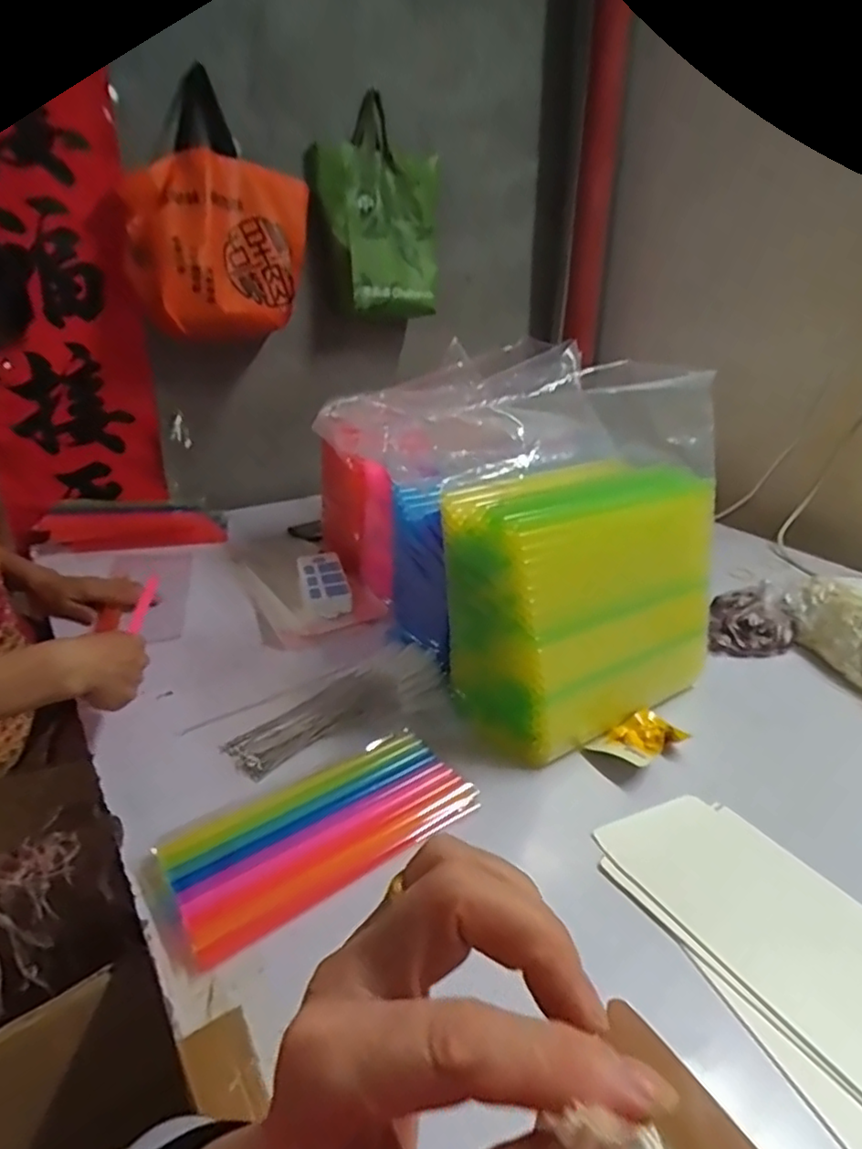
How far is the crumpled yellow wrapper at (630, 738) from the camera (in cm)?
69.5
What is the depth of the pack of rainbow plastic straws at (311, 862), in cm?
57.2
